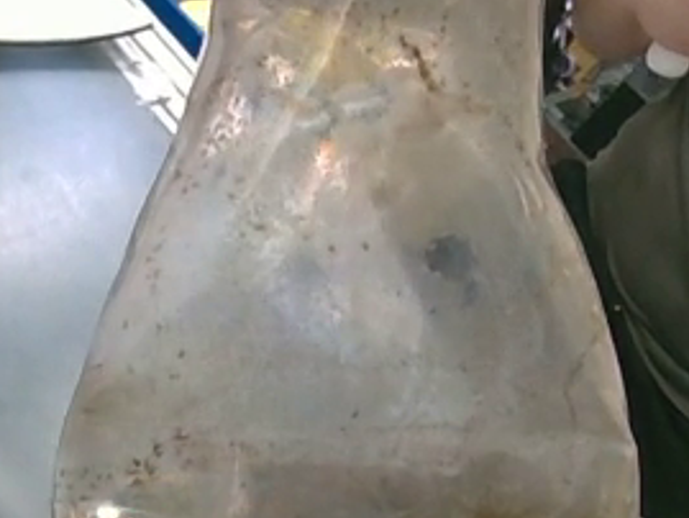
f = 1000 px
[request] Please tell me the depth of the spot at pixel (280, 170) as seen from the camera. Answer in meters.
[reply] about 0.10 m
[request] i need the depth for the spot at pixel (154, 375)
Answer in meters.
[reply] about 0.10 m
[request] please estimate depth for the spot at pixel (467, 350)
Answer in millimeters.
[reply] about 102 mm
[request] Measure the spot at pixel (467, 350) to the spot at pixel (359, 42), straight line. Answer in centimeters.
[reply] about 3 cm
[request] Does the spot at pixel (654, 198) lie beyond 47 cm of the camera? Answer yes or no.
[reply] yes
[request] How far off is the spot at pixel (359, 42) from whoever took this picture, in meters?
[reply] about 0.11 m
